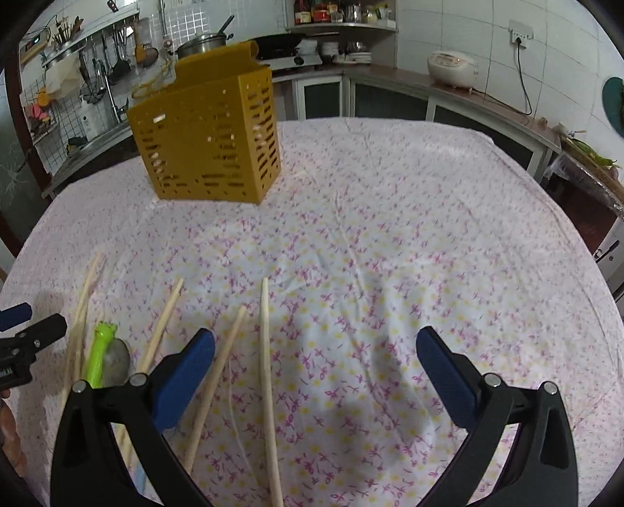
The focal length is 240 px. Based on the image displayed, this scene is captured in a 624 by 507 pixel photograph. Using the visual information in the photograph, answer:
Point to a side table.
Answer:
[591, 171]

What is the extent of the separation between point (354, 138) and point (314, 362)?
1.019 ft

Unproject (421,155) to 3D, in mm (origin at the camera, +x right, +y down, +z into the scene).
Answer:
(155, -139, 301)

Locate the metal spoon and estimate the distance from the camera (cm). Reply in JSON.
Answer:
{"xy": [116, 363], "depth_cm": 12.4}

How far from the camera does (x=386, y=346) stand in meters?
0.140

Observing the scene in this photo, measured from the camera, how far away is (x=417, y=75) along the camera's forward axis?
1.029m

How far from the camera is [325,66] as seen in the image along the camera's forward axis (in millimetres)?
1101

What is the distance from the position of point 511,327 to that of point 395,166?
22.5 cm

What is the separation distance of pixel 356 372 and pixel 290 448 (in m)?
0.060

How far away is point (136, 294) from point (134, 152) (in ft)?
3.024

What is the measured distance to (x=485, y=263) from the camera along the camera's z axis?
17.6 centimetres

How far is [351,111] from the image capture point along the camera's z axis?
1176 millimetres

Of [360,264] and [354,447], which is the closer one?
[354,447]

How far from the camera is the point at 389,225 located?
0.686 ft

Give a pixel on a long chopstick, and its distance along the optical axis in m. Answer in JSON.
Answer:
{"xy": [268, 377], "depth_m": 0.131}

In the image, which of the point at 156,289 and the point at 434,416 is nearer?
the point at 434,416

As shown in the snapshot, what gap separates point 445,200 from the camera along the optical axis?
0.765 ft

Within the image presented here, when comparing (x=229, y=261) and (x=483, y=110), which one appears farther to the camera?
(x=483, y=110)

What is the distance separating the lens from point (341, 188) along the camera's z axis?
0.250 m

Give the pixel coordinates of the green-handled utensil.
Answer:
(99,351)

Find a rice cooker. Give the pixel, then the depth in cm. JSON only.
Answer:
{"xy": [452, 70], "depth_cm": 75.1}

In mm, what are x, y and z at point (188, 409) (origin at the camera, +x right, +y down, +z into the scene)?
(-78, 97, 116)
